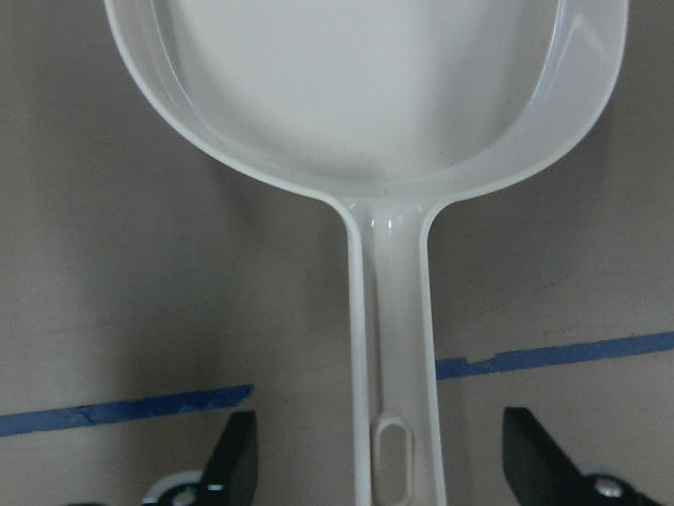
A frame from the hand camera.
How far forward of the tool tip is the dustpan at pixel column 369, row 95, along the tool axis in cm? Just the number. 9.7
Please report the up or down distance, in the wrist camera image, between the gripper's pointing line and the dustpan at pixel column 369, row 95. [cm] 12.6 up
